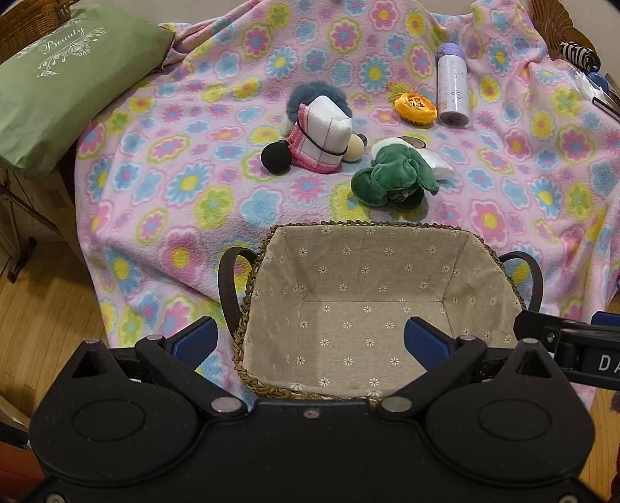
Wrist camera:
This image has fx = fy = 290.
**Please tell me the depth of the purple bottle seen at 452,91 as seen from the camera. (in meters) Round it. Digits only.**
0.44

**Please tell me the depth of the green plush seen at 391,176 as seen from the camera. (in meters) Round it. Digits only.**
0.27

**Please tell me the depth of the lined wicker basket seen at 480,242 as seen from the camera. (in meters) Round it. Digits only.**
0.28

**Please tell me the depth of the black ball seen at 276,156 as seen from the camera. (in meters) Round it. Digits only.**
0.34

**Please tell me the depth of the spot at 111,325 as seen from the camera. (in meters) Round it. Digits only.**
0.35

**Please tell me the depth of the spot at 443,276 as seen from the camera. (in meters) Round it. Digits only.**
0.31

